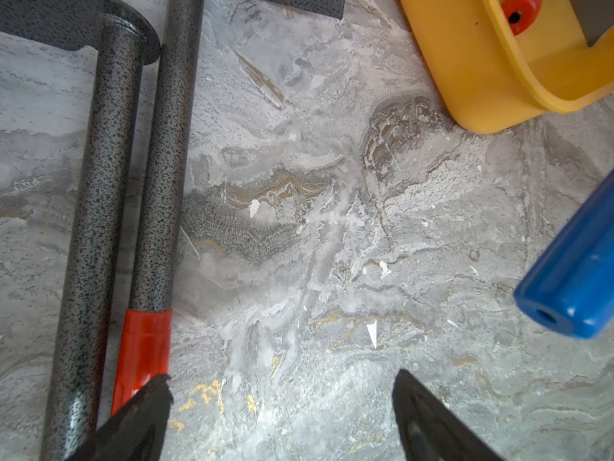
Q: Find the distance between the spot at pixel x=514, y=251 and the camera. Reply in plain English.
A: The depth is 0.283 metres.
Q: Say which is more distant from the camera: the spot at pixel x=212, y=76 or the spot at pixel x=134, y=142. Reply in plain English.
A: the spot at pixel x=212, y=76
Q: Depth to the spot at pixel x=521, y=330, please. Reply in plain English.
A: 0.272 metres or so.
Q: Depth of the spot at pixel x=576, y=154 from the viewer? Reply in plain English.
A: Maybe 0.345 metres.
